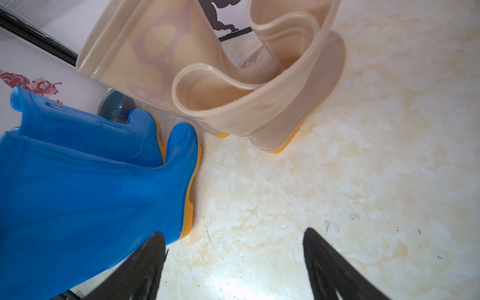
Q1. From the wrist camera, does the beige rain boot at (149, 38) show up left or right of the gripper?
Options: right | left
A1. left

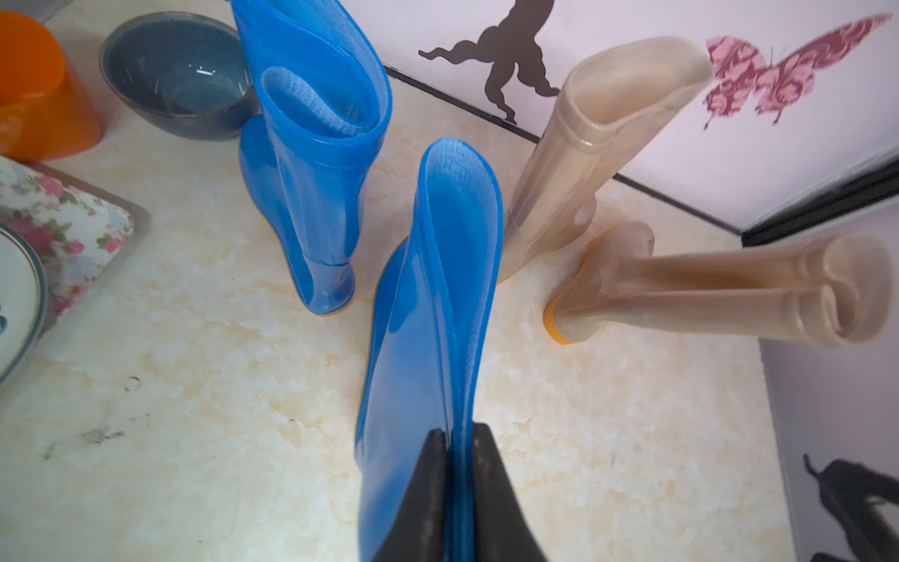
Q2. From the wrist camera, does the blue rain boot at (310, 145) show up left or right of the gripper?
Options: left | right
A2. left

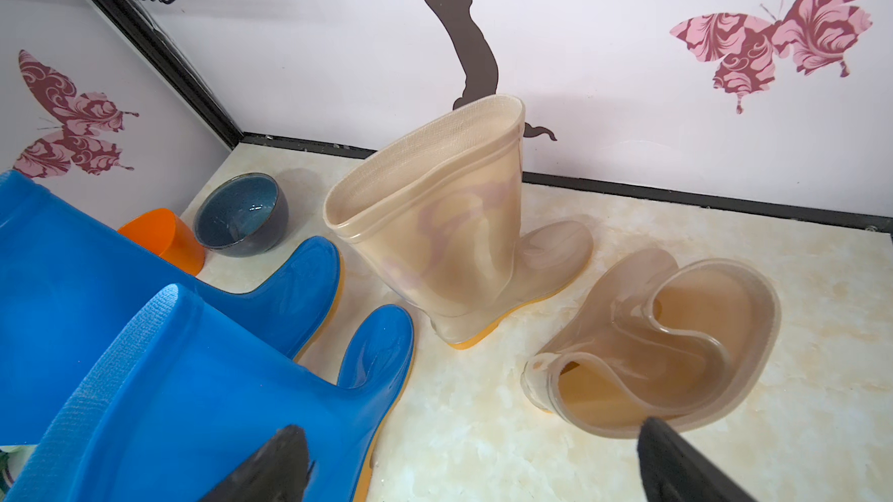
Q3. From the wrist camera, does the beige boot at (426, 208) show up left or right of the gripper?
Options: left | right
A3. left

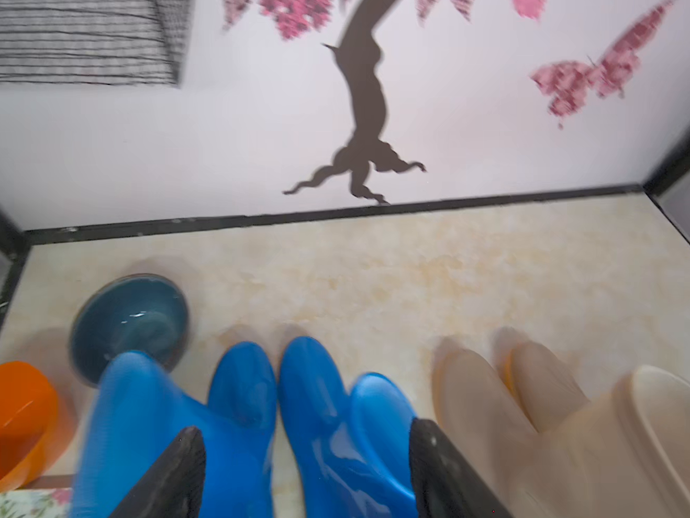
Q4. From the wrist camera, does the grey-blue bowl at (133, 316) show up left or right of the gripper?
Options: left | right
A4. left

